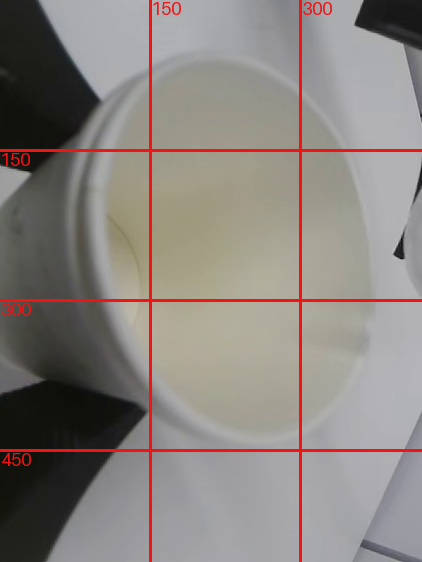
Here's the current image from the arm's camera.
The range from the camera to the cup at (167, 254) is 150 millimeters.
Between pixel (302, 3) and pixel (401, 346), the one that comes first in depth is pixel (302, 3).
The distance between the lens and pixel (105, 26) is 231 millimeters.
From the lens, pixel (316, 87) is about 389 millimeters away.
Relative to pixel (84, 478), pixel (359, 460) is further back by 311 millimeters.
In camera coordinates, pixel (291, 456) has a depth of 317 millimeters.
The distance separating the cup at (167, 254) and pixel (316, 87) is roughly 308 millimeters.
